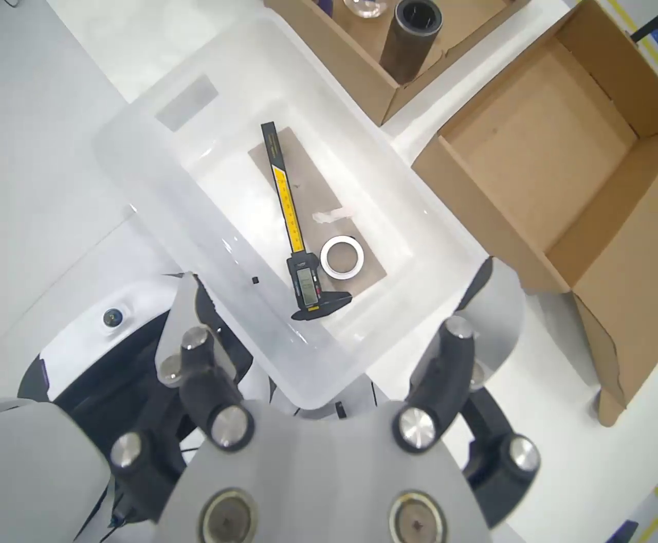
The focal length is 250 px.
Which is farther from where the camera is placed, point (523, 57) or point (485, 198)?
point (523, 57)

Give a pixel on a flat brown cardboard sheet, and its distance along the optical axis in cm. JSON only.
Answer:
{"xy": [318, 196], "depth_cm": 29.5}

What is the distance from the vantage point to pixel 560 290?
9.58 inches

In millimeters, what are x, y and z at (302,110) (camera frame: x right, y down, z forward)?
(-32, -183, 294)

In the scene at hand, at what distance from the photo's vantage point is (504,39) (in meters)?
0.31

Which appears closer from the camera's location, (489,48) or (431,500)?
(431,500)

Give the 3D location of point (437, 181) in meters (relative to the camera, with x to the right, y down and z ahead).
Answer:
(0.125, -0.092, 0.281)

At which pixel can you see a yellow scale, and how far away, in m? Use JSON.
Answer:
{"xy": [290, 221], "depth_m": 0.283}

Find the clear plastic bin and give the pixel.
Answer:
(169, 169)

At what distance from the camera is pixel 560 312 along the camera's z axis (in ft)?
1.01

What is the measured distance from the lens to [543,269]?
24.3 cm

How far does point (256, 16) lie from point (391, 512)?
1.014ft

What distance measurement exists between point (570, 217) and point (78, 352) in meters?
1.09

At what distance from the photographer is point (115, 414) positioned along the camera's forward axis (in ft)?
1.98

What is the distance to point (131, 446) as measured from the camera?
6.3cm

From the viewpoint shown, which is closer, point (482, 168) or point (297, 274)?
point (297, 274)

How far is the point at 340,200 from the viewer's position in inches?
11.67

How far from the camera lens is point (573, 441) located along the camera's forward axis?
30.5cm

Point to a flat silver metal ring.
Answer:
[342, 257]

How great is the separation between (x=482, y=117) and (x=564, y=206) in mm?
158

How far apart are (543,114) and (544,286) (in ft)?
0.77
